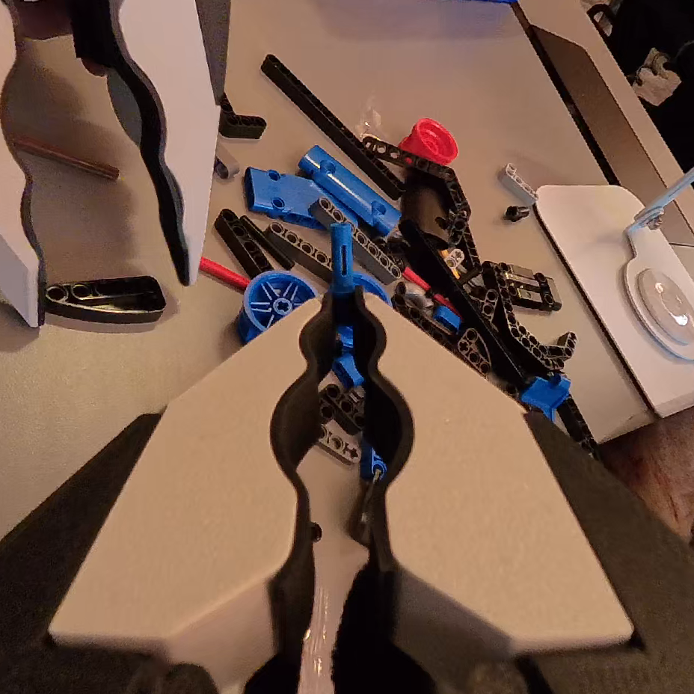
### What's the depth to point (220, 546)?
approximately 7.3 centimeters

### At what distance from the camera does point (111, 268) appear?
approximately 22.6 centimeters

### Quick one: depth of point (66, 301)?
approximately 20.3 centimeters

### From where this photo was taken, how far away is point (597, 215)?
approximately 46.5 centimeters

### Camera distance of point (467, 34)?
approximately 49.9 centimeters

